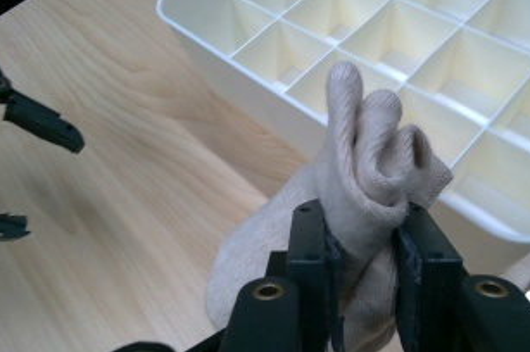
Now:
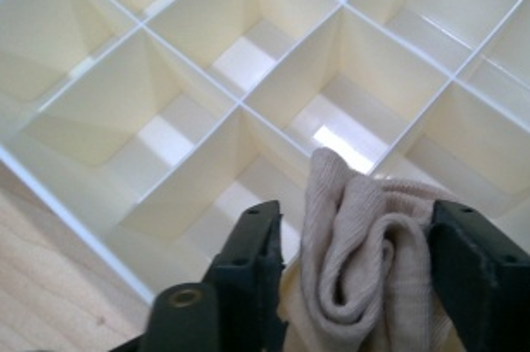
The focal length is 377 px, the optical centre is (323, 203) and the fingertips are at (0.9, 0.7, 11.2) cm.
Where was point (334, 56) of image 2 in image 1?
[450, 66]
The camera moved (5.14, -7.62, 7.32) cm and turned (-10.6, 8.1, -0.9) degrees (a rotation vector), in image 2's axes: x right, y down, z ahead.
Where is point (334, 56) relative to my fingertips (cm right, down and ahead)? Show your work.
In image 1: (450, 66)
Lens distortion: small
With the camera's turn undone = (450, 66) rotated by (10.6, -8.1, 0.9) degrees = (404, -11)
Shift in x = 404 - 334 = 70 px
Pixels from centre = 404 - 323 = 81 px
Depth = (focal length * move right - pixels from centre * move ahead) / shift = (377 * 5.14 - 81 * 7.32) / 70 = (1937.78 - 592.92) / 70 = 1344.86 / 70 = 19.2 cm
Right of the camera = (x - centre x) * depth / focal length = (334 - 323) * 19.2 / 377 = 0.6 cm
Down from the camera = (y - centre y) * depth / focal length = (56 - 203) * 19.2 / 377 = -7.5 cm
Offset = (right, down, depth) - fingertips = (0.6, -7.5, 19.2) - (0.9, 0.7, 11.2) = (-0.3, -8.2, 8.0) cm
Between the fingers? no
